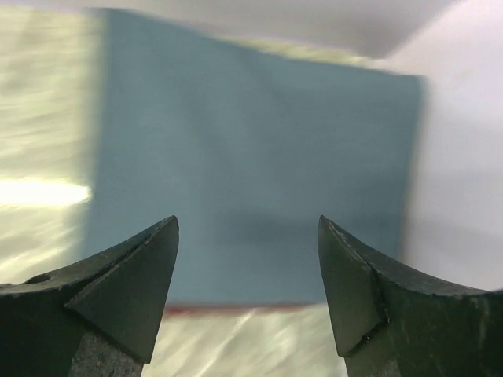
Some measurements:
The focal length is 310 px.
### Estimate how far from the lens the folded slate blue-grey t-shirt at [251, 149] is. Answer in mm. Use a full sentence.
From the lens, the folded slate blue-grey t-shirt at [251, 149] is about 288 mm away.

